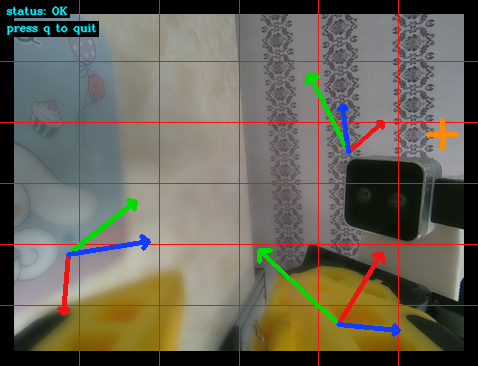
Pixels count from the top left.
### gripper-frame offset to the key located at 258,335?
It needs 0.3 inches right, 0.7 inches down and 0.2 inches back.

